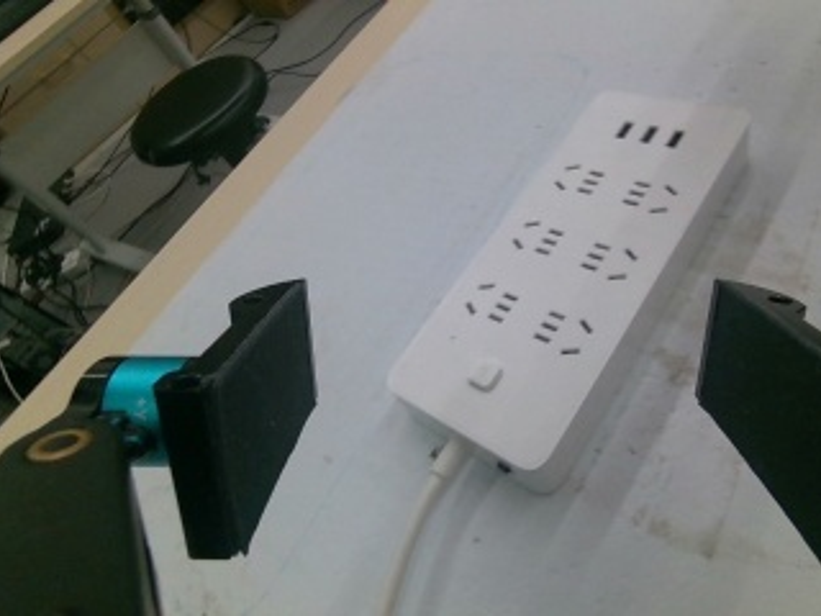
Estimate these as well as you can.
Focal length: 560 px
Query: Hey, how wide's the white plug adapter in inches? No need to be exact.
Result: 4 inches.
